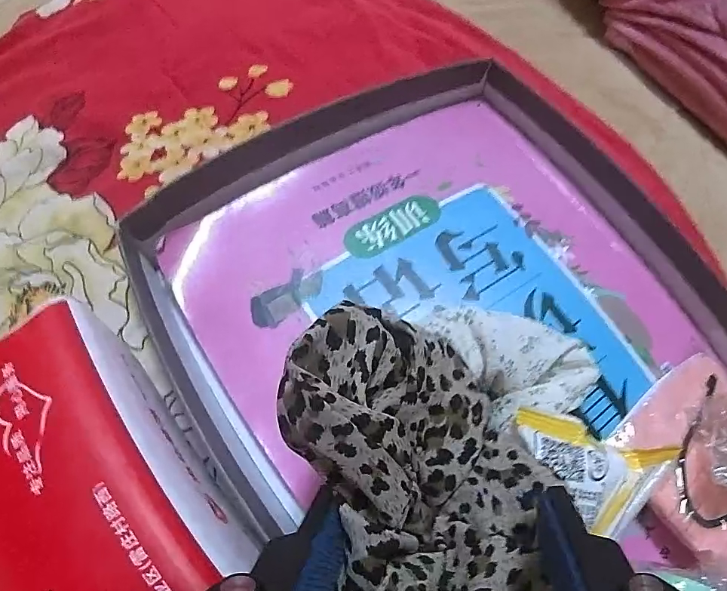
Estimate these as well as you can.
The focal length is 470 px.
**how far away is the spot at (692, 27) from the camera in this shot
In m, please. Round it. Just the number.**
0.26

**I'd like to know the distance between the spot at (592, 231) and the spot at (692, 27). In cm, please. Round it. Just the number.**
23

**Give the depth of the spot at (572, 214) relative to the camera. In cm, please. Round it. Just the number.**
23

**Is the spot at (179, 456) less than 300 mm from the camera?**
Yes.

